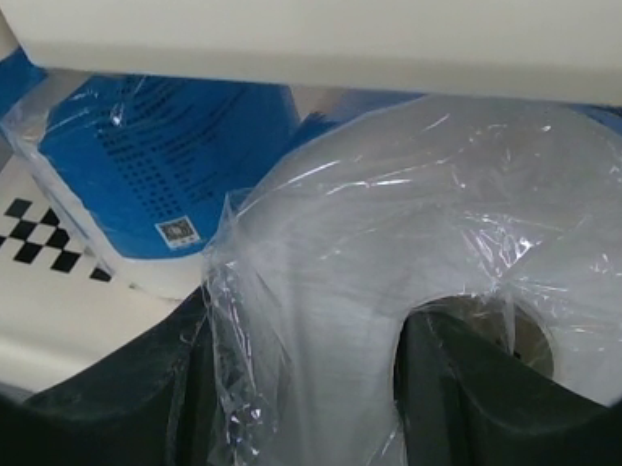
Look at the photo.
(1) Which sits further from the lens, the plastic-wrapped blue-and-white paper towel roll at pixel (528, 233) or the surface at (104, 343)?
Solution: the surface at (104, 343)
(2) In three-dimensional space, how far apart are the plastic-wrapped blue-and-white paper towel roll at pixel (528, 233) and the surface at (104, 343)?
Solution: 21.2 cm
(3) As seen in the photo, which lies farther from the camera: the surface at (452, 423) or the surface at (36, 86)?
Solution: the surface at (36, 86)
